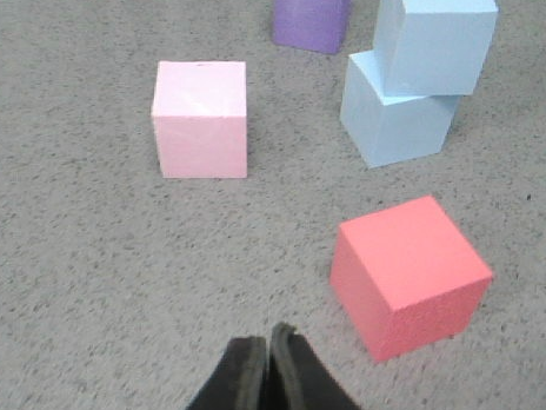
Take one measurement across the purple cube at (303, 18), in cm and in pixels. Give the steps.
True size ≈ 6.5 cm
Opposite edges: (273, 18), (347, 18)
Size in pixels = 347 - 273 = 74 px
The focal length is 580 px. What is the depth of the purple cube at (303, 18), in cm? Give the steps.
Depth = focal length · true size / size in pixels = 580 · 6.5 / 74 = 50.9 cm
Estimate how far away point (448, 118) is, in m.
0.420
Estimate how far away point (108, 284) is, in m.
0.366
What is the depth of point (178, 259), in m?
0.379
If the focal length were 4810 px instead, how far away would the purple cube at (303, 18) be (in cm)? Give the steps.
Depth = focal length · true size / size in pixels = 4810 · 6.5 / 74 = 422.5 cm
